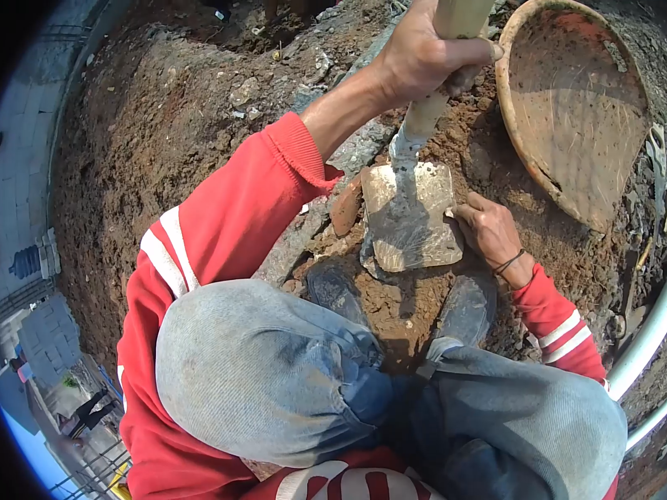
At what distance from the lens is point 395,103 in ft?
0.579

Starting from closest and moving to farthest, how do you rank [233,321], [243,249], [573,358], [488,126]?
1. [233,321]
2. [243,249]
3. [573,358]
4. [488,126]

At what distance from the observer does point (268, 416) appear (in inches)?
3.94

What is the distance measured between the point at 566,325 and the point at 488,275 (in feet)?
0.597

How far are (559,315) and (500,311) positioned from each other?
210 mm

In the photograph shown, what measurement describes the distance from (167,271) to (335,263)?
1.162 feet

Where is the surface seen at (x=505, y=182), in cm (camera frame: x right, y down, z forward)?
(32.6, -13.3, 39.9)

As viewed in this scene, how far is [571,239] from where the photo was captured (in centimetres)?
36.4

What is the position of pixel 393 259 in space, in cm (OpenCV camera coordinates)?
(9.7, 1.5, 40.8)

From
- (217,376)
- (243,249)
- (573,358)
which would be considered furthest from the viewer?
(573,358)

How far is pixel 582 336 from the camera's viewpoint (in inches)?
8.72

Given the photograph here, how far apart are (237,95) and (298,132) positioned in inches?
19.38

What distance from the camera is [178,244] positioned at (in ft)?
0.506

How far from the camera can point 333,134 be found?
179mm

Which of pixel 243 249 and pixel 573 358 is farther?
pixel 573 358

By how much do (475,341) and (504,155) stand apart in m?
0.372

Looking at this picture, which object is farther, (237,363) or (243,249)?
(243,249)

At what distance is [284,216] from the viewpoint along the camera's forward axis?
197 mm

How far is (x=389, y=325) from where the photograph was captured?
1.763 ft

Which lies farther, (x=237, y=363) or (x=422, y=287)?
(x=422, y=287)

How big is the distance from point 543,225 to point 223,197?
0.538 meters

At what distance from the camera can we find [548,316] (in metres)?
0.254

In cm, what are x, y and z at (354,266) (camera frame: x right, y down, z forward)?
(4.0, 3.3, 49.6)
